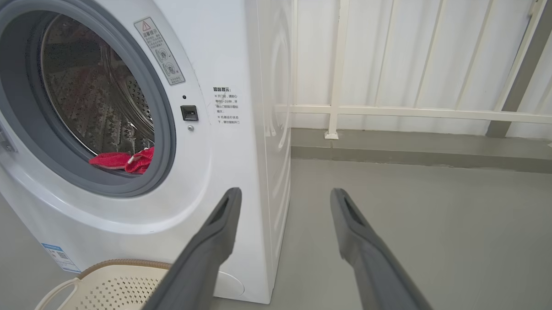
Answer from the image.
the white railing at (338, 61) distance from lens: 95.5 centimeters.
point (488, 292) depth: 49.2 centimeters.
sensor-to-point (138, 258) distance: 47.4 centimeters.
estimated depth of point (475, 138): 106.6 centimeters.
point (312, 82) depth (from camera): 107.4 centimeters.
